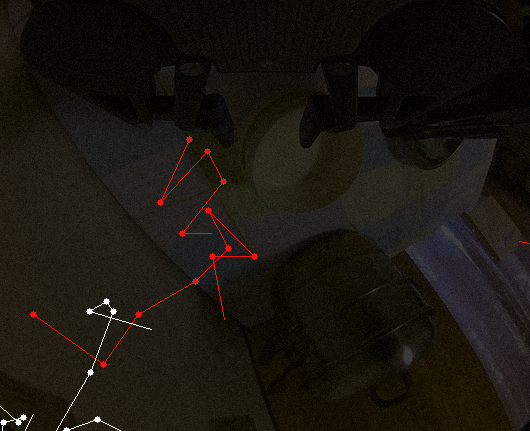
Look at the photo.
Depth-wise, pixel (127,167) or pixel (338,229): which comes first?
Pixel (127,167)

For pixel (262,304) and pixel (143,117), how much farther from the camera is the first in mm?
493 millimeters

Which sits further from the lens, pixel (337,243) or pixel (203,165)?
Pixel (337,243)

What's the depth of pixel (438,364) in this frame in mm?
417 millimeters

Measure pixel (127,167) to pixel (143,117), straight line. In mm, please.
218 millimeters

